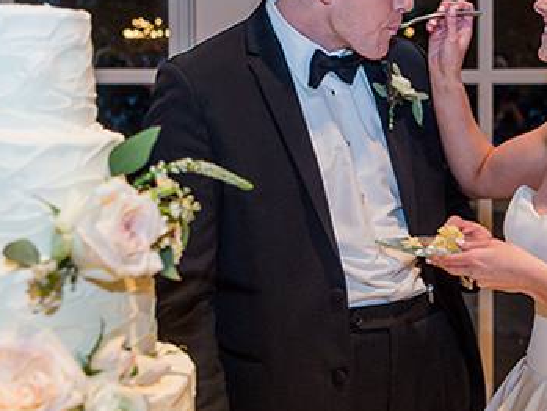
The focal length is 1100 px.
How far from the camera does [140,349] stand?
4.40 feet

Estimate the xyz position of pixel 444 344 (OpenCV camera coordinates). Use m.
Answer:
(0.34, 0.27, 2.17)

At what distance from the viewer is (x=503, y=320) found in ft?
10.4

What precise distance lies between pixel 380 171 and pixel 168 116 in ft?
1.40

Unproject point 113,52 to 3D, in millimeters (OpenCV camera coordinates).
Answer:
(-465, -448, 3252)

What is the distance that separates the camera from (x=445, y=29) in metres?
2.29

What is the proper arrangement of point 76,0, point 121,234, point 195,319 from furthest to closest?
1. point 76,0
2. point 195,319
3. point 121,234

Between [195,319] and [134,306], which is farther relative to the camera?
[195,319]

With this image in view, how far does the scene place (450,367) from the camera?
85.6 inches

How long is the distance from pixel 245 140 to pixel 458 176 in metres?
0.53

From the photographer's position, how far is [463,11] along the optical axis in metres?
2.25

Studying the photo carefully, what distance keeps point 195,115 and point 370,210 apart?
0.38 m

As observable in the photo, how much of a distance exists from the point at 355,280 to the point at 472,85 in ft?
3.94

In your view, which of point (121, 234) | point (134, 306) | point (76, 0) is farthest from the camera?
point (76, 0)

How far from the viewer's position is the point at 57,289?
114cm

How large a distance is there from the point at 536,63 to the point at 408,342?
50.0 inches

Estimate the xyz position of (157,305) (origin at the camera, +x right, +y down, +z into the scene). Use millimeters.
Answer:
(-195, 168, 1920)

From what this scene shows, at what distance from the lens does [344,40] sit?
82.7 inches

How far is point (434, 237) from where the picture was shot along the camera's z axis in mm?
1982

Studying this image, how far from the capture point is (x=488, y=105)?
10.0 feet

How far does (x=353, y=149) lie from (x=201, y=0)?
1.16 meters

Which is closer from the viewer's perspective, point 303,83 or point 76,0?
point 303,83
